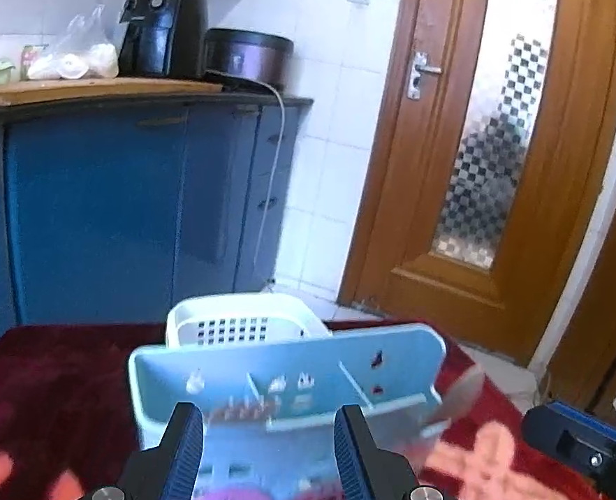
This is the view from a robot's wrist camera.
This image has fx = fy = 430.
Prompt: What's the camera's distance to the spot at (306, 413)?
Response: Approx. 27.8 cm

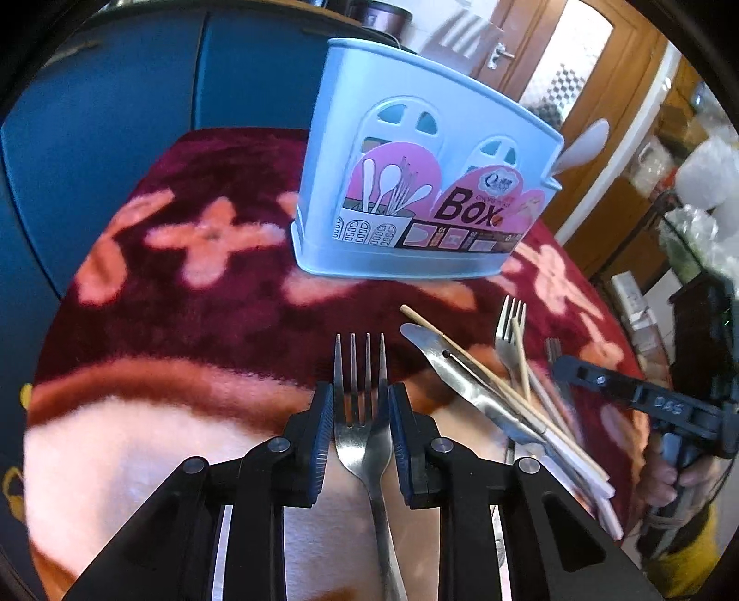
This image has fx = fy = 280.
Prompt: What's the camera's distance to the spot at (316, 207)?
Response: Approx. 15.4 cm

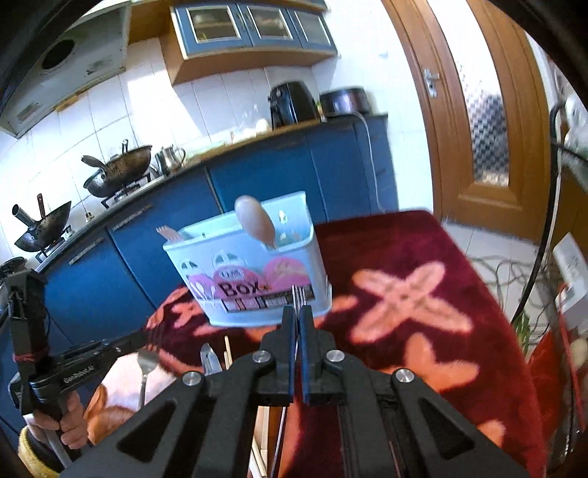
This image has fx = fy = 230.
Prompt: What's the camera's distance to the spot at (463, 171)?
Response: Approx. 108.7 cm

